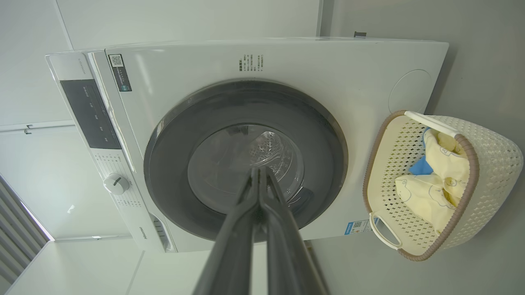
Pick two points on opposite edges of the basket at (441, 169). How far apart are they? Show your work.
Real span ≈ 29.7 cm
Endpoints: (403, 255), (463, 120)
Apparent span = √((463 - 403)² + (255 - 120)²) = 148 px
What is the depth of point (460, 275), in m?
0.43
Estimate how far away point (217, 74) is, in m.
0.39
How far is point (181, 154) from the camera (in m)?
0.45
